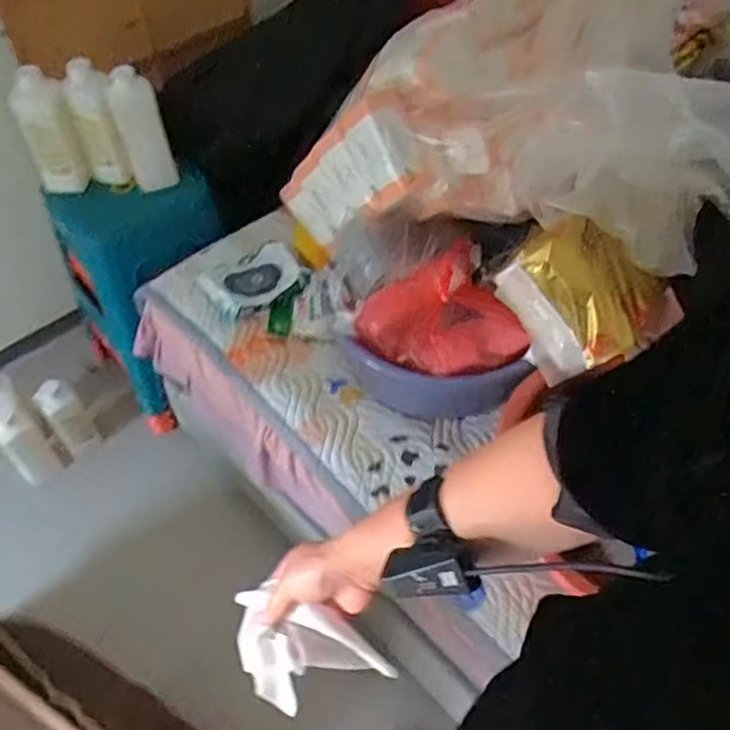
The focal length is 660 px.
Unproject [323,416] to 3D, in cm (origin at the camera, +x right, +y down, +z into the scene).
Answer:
(-6.8, 8.8, 110.4)

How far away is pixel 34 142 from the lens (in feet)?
4.312

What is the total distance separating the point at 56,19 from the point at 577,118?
4.719ft

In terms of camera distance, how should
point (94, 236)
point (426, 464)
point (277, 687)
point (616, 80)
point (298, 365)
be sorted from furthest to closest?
1. point (94, 236)
2. point (298, 365)
3. point (426, 464)
4. point (616, 80)
5. point (277, 687)

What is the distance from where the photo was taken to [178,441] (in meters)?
1.668

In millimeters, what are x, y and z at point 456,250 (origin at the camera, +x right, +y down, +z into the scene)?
(162, -200, 1151)

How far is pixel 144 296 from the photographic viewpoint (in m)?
1.299

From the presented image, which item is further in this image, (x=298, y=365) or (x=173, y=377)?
(x=173, y=377)

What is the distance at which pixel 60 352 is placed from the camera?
186.8 centimetres

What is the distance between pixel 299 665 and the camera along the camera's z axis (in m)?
0.555

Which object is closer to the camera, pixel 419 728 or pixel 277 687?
pixel 277 687

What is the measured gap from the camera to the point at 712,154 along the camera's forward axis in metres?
0.870

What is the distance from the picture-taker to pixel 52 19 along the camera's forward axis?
169.9 centimetres

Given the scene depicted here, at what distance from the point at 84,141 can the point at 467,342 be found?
2.809 feet

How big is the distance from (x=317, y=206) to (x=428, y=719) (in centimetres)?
97.6

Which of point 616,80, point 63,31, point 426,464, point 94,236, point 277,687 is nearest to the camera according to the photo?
point 277,687

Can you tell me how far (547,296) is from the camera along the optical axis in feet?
2.863

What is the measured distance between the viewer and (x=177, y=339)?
4.277ft

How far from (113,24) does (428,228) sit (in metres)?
1.057

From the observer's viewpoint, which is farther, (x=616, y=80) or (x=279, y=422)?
(x=279, y=422)

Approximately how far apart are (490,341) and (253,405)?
44.2cm

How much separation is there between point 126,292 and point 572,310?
0.997m

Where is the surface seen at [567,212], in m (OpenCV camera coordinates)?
(0.295, -0.221, 0.950)
